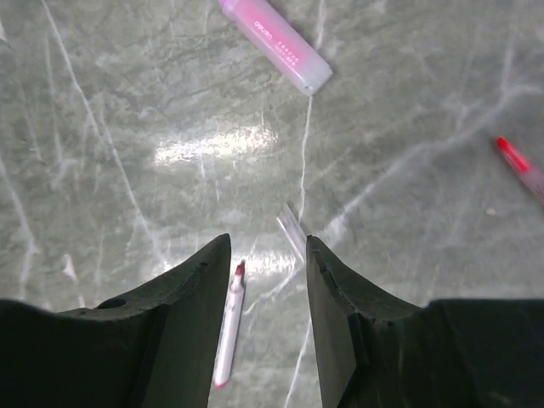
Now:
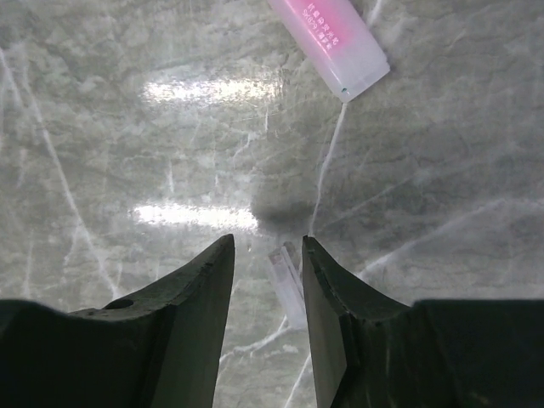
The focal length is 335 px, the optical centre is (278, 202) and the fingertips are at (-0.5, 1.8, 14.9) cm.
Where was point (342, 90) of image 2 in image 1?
[305, 87]
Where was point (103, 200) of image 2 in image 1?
[155, 192]
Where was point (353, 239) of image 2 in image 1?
[332, 190]
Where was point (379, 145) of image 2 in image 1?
[337, 122]
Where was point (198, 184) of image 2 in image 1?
[222, 169]
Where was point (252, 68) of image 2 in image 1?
[249, 86]
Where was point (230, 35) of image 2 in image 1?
[234, 68]
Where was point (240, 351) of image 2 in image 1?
[264, 297]
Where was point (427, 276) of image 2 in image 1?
[387, 209]
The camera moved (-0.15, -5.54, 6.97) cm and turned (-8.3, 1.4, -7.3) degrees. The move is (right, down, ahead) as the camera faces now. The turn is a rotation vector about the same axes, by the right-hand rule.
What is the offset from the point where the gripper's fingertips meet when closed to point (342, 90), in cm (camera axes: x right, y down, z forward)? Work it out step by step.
In image 1: (305, 87)
Lens distortion: small
With the camera's turn undone = (305, 87) rotated by (8.3, -1.4, 7.3) degrees = (317, 34)
Parallax in y = 34 - 90 = -56 px
Pixels from centre = 34 - 202 = -168 px
Depth = (focal length * move down - pixels from centre * move ahead) / parallax = (335 * (-5.54) - (-168) * 6.97) / (-56) = (-1855.9 - (-1170.96)) / (-56) = -684.94 / (-56) = 12.2 cm
Right of the camera = (x - centre x) * depth / focal length = (342 - 278) * 12.2 / 335 = 2.3 cm
Down from the camera = (y - centre y) * depth / focal length = (90 - 202) * 12.2 / 335 = -4.1 cm
From the fingertips = (right, down, depth) - fingertips = (2.3, -4.1, 12.2) - (-0.5, 1.8, 14.9) = (2.8, -5.9, -2.7) cm
Would the fingertips close on that exact spot? no
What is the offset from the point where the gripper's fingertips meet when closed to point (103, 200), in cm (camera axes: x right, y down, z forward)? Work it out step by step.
In image 1: (155, 192)
Lens distortion: small
With the camera's turn undone = (155, 192) rotated by (8.3, -1.4, 7.3) degrees = (149, 126)
Parallax in y = 126 - 200 = -74 px
Pixels from centre = 126 - 202 = -76 px
Depth = (focal length * move down - pixels from centre * move ahead) / parallax = (335 * (-5.54) - (-76) * 6.97) / (-74) = (-1855.9 - (-529.72)) / (-74) = -1326.18 / (-74) = 17.9 cm
Right of the camera = (x - centre x) * depth / focal length = (103 - 278) * 17.9 / 335 = -9.4 cm
Down from the camera = (y - centre y) * depth / focal length = (200 - 202) * 17.9 / 335 = -0.1 cm
From the fingertips = (right, down, depth) - fingertips = (-9.4, -0.1, 17.9) - (-0.5, 1.8, 14.9) = (-8.9, -1.9, 3.0) cm
Would the fingertips close on that exact spot? no
